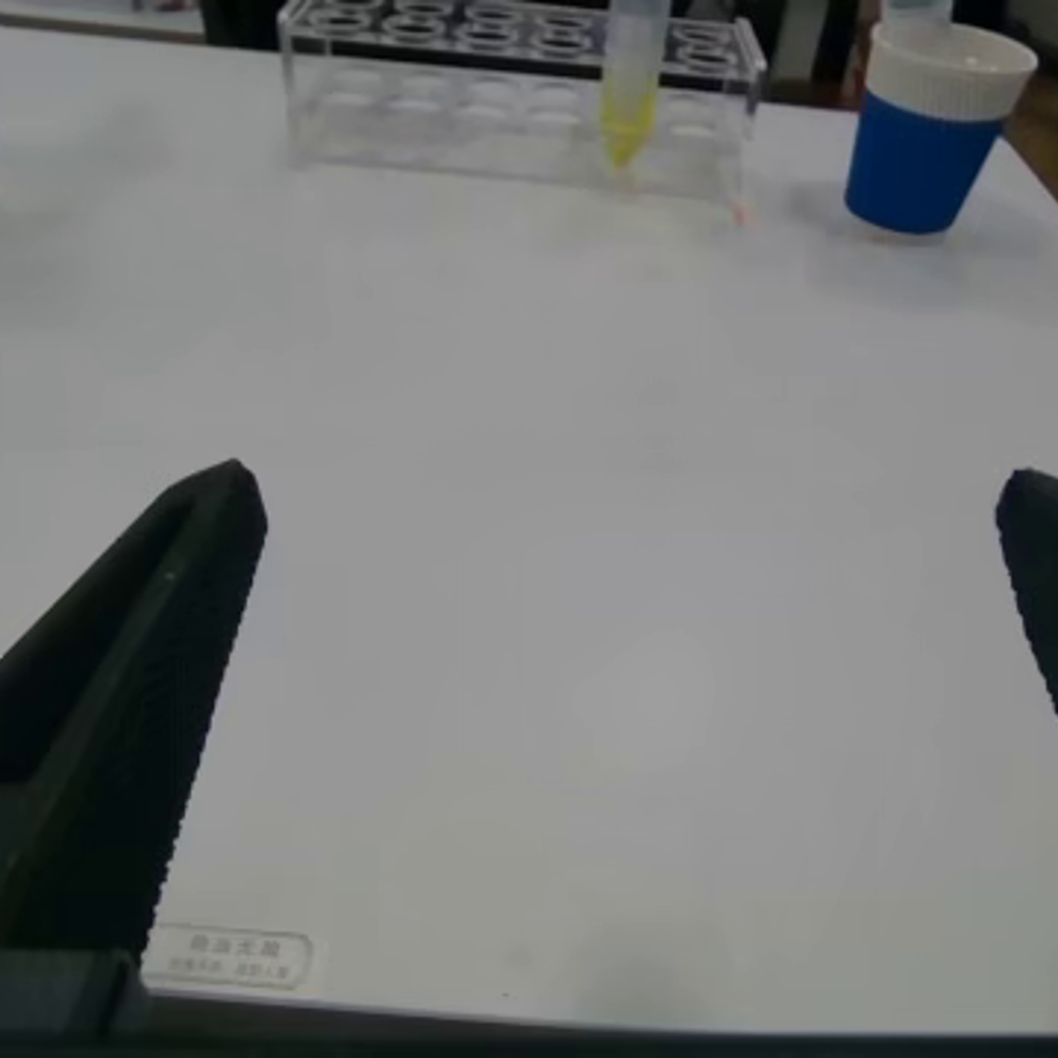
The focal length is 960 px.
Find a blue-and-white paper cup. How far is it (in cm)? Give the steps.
Pixel: (941, 92)
Edges: (862, 117), (995, 140)
Span in the image = sqrt((995 - 862)**2 + (140 - 117)**2) = 135 px
Actual span ~ 6.4 cm
Distance = focal length * actual span / span in the image = 960 * 6.4 / 135 = 45.5 cm
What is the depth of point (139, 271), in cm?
41.4
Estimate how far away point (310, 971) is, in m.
0.208
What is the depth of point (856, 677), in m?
0.282
